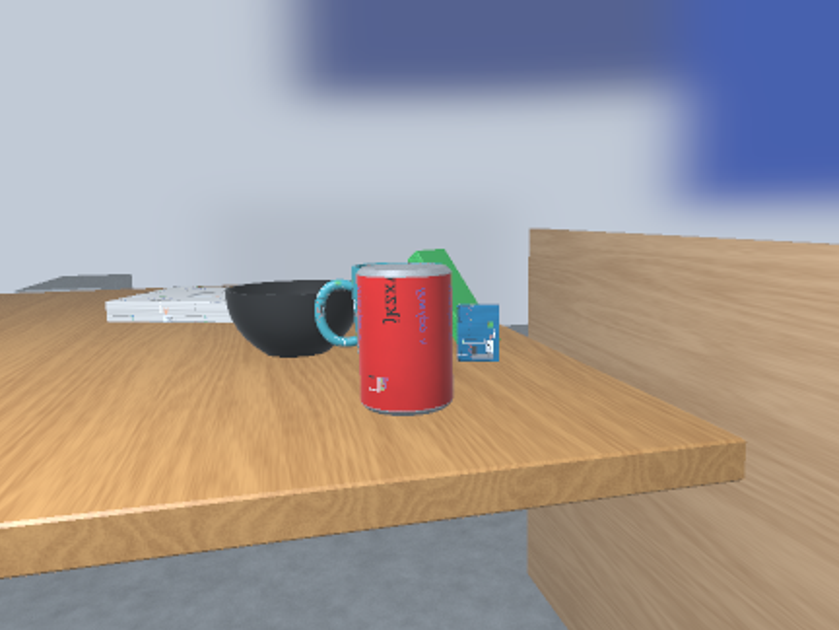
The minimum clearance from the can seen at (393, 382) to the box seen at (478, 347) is 0.118 m.
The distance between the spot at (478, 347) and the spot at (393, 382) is 0.197 m.
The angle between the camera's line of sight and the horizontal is 9°.
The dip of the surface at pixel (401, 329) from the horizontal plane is 90°.
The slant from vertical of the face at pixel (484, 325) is 0°.
